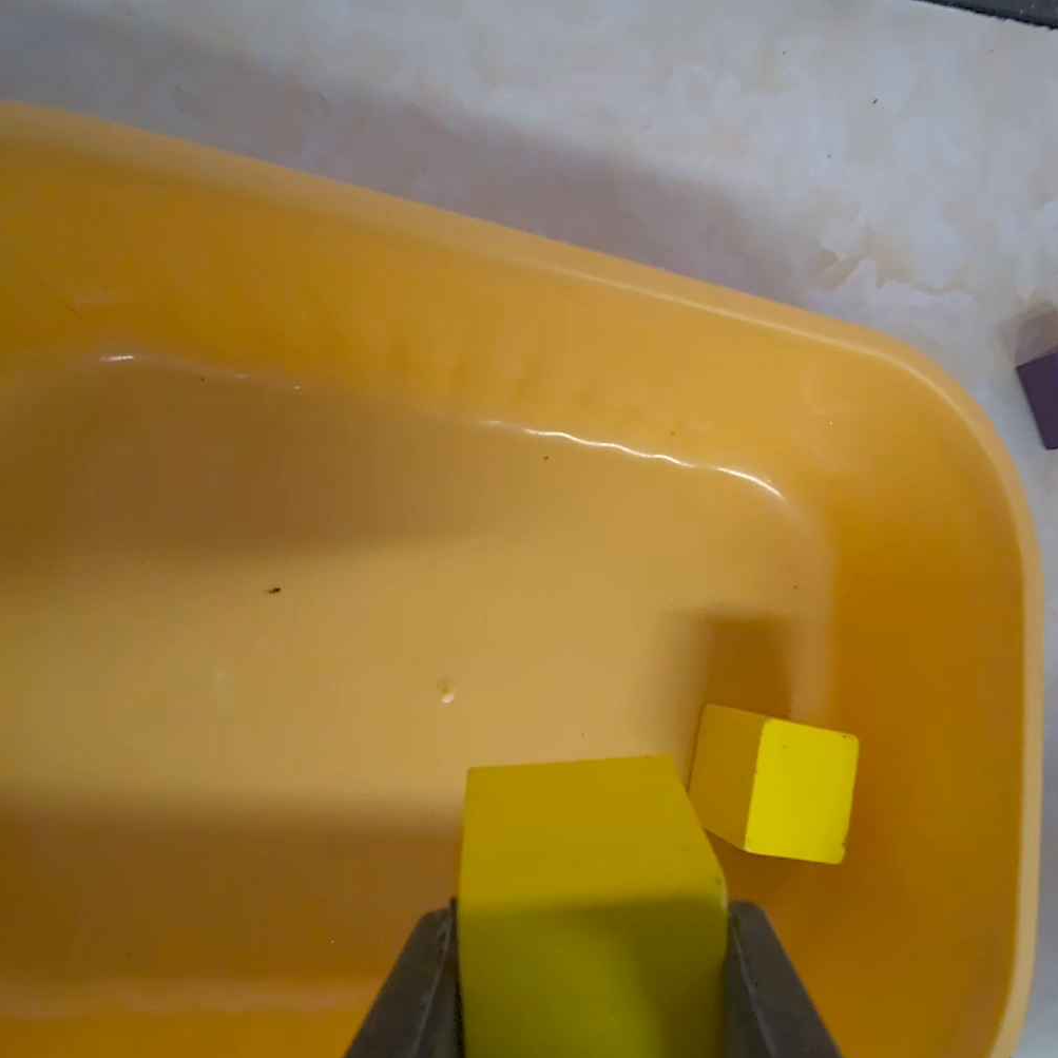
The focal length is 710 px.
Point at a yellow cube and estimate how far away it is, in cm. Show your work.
Position in the image: (582, 847)
Edges: (459, 951), (726, 942)
Span in the image = √((726 − 459)² + (951 − 942)²) = 267 px
Actual span ≈ 3.0 cm
Distance from the camera = focal length × actual span ÷ span in the image = 710 × 3.0 ÷ 267 = 8.0 cm
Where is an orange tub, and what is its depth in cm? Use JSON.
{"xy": [239, 211], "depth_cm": 11.7}
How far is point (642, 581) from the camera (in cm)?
19.6
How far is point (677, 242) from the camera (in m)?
0.215
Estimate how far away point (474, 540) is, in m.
0.183
